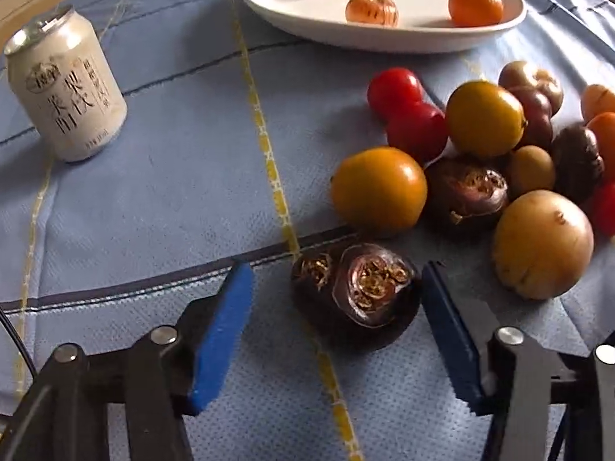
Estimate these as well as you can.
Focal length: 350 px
- If the orange @ (380,184) and the tan fruit @ (598,99) were packed into a tray keeping their left-to-right order from the photo, which end would the orange @ (380,184) go in, right or left?
A. right
B. left
- B. left
- On a slide of this picture viewed from its printed side, which way from the tan fruit @ (598,99) is the orange @ (380,184), right or left?
A. right
B. left
- B. left
